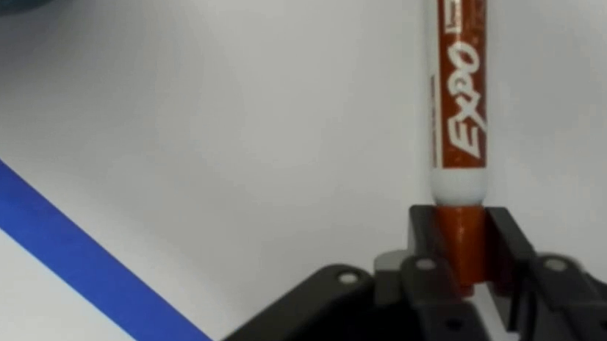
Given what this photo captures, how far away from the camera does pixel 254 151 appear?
0.20 m

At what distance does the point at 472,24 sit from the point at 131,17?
0.11 metres

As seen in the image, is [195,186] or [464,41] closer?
[464,41]

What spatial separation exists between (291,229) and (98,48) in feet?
0.30

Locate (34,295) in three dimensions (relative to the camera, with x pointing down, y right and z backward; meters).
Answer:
(0.050, -0.107, -0.229)

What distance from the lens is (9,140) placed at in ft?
0.70

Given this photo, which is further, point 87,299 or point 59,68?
point 87,299

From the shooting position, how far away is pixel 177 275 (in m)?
0.22

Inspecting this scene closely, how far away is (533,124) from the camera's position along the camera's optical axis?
7.07 inches

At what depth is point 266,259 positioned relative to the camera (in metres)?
0.21

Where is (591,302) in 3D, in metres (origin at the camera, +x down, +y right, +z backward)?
(0.026, 0.057, -0.101)

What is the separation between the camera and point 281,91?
19.0cm

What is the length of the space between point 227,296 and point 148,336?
0.04 m

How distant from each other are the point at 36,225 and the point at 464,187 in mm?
164

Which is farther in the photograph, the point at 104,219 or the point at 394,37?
the point at 104,219

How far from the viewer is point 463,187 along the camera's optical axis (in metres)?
0.15

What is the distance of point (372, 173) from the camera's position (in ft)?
0.63

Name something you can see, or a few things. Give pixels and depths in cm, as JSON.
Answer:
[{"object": "marker", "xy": [459, 62], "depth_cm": 15.1}]
